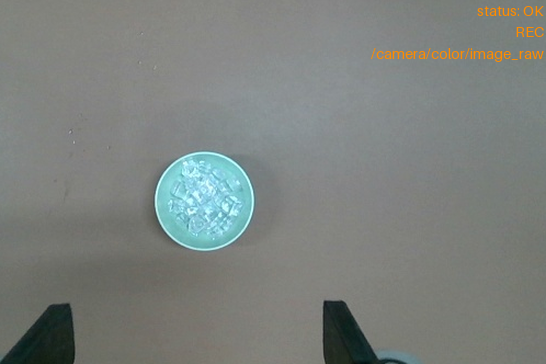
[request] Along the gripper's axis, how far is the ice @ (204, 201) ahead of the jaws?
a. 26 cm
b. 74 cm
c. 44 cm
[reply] c. 44 cm
